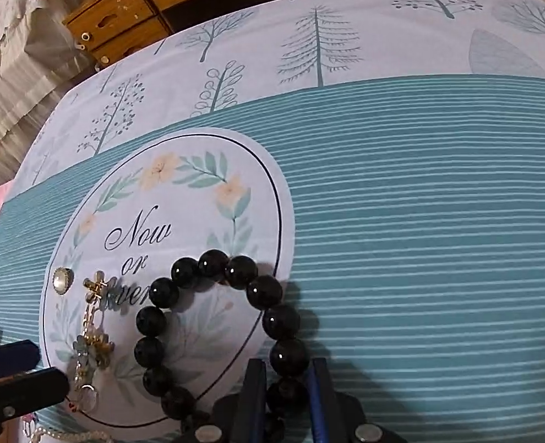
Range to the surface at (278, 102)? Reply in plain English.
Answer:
From the lens, the surface at (278, 102) is about 21.7cm away.
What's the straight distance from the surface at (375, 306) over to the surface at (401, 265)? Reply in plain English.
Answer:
A string stretched from the surface at (375, 306) to the surface at (401, 265) would measure 2.1cm.
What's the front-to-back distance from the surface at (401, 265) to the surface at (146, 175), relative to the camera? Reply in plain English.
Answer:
With the surface at (401, 265) set to zero depth, the surface at (146, 175) sits at 9.6cm.
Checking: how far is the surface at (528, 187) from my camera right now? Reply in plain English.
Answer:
From the lens, the surface at (528, 187) is about 12.8cm away.
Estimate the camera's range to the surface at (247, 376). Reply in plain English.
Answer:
The camera is separated from the surface at (247, 376) by 9.8cm.
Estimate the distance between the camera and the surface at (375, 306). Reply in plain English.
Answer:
From where the picture was taken, the surface at (375, 306) is about 12.8cm away.
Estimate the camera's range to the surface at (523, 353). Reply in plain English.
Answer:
From where the picture was taken, the surface at (523, 353) is about 9.6cm away.
